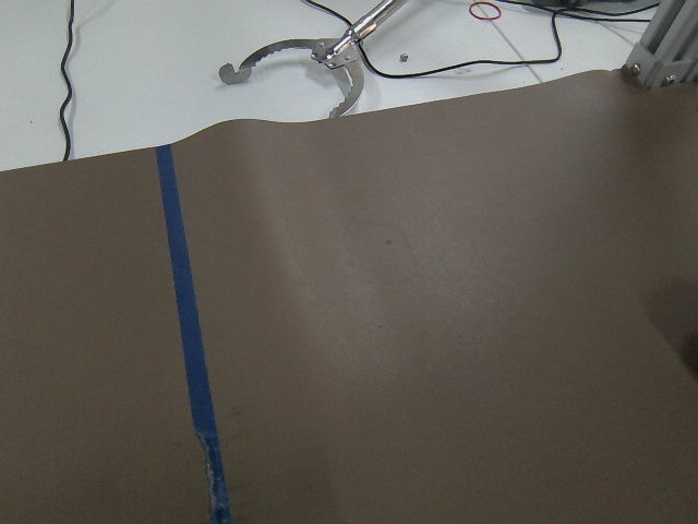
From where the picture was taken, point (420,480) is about 23cm away.
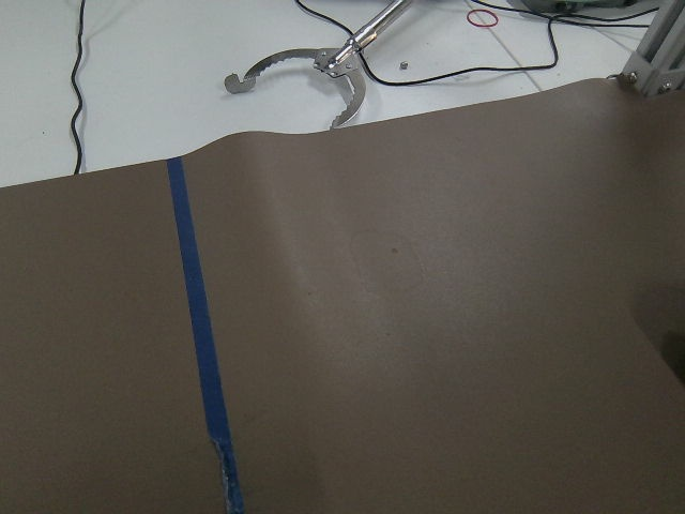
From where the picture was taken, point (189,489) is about 23cm away.
